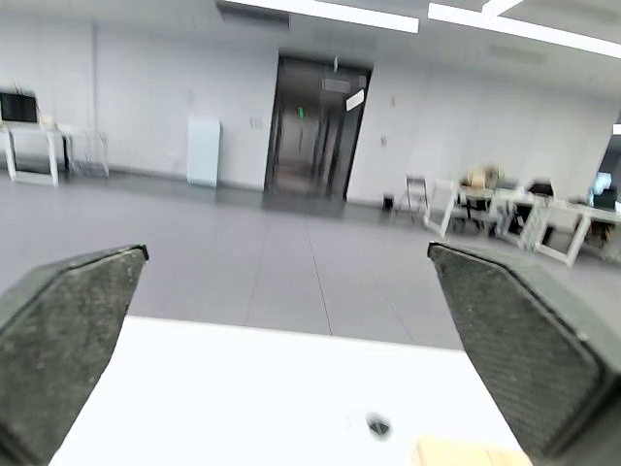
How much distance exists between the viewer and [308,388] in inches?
14.41

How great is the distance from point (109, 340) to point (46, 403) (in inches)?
0.86

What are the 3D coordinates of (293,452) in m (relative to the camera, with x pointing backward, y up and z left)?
(-0.291, -0.209, 0.010)

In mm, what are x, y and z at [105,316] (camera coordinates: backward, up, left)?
(-77, -20, 52)

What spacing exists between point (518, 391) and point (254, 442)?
30.2 cm

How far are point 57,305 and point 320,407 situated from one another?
343mm

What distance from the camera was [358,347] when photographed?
1.499 ft

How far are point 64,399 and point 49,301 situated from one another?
0.022 metres

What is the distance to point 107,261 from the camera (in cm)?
7.9

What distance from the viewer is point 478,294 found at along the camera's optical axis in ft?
0.241

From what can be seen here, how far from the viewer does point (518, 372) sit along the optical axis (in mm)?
61

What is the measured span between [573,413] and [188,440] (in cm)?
32.9

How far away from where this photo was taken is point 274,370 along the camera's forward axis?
0.385 m

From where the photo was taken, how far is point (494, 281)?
68 millimetres

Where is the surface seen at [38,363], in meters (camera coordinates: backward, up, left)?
(-0.056, -0.024, 0.051)

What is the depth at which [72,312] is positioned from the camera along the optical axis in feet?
0.217

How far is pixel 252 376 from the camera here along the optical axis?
370 mm

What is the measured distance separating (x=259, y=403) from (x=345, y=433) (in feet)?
0.329
